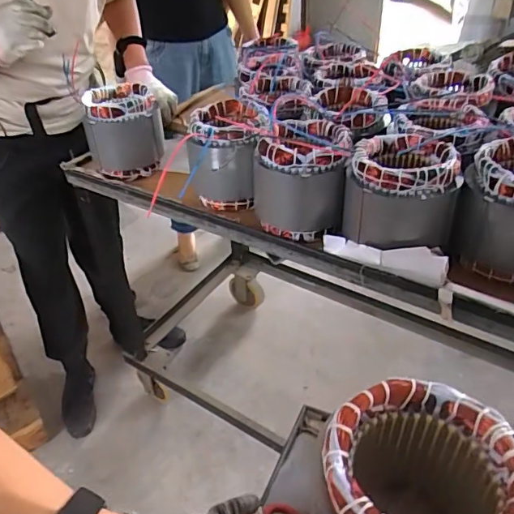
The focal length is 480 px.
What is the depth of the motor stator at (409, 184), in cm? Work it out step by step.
Edge pixels: (344, 191), (460, 191)
Actual size ≈ 17.1 cm
Apparent size = 460 − 344 = 116 px
Depth = focal length × actual size / apparent size = 480 × 17.1 / 116 = 70.8 cm
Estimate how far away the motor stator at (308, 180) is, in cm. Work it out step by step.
Edge pixels: (302, 120), (302, 240)
Actual size ≈ 20.0 cm
Apparent size = 240 − 120 = 120 px
Depth = focal length × actual size / apparent size = 480 × 20.0 / 120 = 80.0 cm
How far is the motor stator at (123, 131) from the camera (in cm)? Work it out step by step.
Edge pixels: (123, 82), (123, 179)
Actual size ≈ 20.4 cm
Apparent size = 179 − 82 = 97 px
Depth = focal length × actual size / apparent size = 480 × 20.4 / 97 = 100.9 cm
